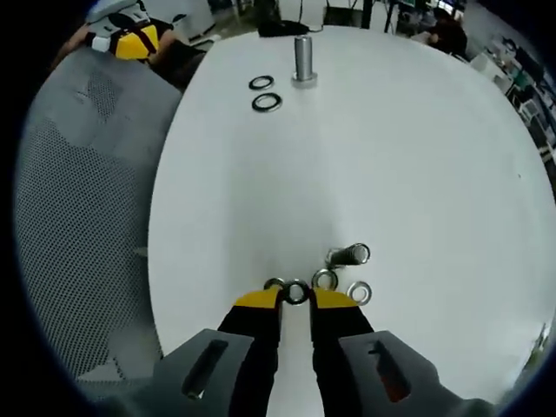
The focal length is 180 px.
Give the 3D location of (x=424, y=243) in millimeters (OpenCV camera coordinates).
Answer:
(119, 30, 127)

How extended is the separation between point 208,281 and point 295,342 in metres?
0.09

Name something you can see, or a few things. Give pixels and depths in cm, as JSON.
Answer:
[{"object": "small washer", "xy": [297, 292], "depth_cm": 12.5}, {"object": "white table", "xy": [391, 156], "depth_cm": 15.4}]

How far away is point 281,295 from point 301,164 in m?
0.11

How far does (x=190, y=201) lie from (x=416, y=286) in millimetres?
215

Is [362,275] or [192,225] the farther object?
[192,225]

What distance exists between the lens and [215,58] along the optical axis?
0.26m

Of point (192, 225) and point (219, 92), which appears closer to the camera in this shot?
point (192, 225)

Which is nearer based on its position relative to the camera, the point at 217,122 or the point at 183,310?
the point at 183,310

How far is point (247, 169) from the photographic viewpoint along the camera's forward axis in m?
0.16

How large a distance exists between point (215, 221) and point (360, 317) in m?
0.13

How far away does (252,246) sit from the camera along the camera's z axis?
13.9 centimetres

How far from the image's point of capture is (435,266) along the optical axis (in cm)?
11.9

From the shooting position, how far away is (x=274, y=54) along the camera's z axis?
0.23 metres

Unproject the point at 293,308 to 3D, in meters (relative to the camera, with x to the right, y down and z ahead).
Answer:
(0.004, 0.074, 0.122)

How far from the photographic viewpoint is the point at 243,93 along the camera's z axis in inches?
7.84

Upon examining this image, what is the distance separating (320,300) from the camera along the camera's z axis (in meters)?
0.09

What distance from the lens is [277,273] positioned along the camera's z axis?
13.2 cm
